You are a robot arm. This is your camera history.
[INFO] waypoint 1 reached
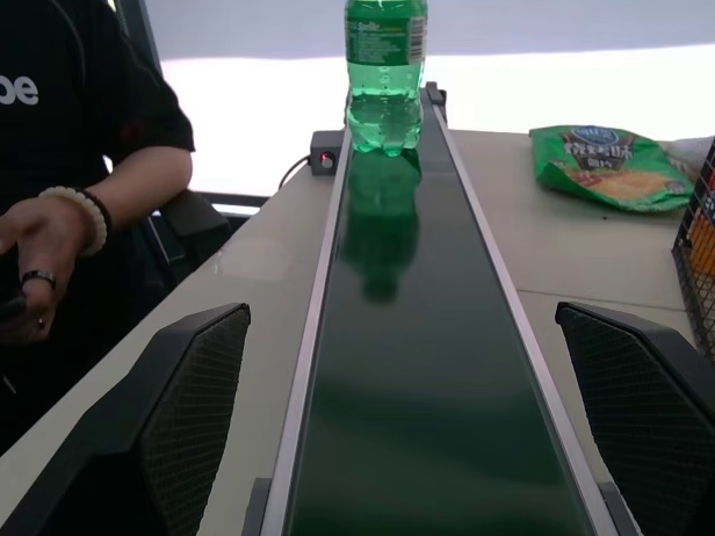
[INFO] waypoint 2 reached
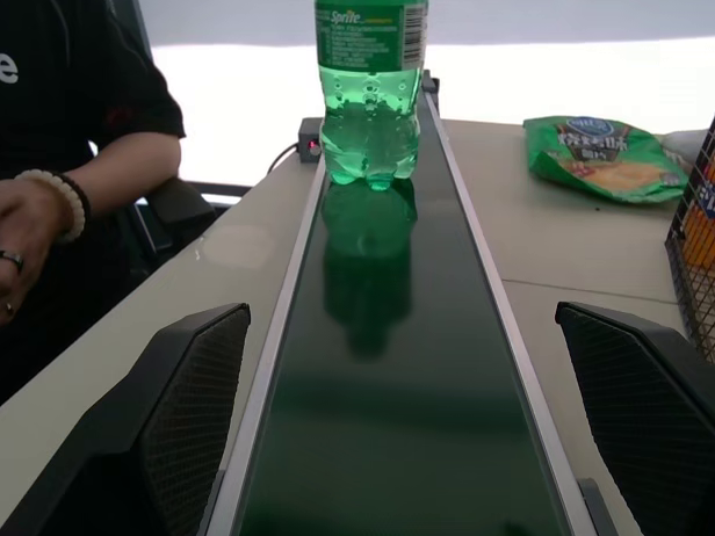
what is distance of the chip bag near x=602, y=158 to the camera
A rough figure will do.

46 cm.

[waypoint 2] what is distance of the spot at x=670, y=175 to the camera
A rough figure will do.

41 cm.

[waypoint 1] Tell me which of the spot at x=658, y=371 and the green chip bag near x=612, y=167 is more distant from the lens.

The green chip bag near x=612, y=167.

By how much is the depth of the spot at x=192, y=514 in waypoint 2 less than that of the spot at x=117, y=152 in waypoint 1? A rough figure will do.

63 cm.

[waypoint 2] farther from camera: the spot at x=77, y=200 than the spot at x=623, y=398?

Yes.

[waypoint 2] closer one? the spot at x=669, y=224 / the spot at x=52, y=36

The spot at x=669, y=224.

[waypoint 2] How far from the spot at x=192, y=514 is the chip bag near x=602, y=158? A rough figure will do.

50 cm.

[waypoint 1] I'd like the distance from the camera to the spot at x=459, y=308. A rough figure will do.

20 cm.

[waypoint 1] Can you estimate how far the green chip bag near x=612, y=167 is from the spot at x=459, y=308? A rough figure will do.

37 cm.

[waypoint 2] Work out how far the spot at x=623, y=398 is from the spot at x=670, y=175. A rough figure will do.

43 cm.

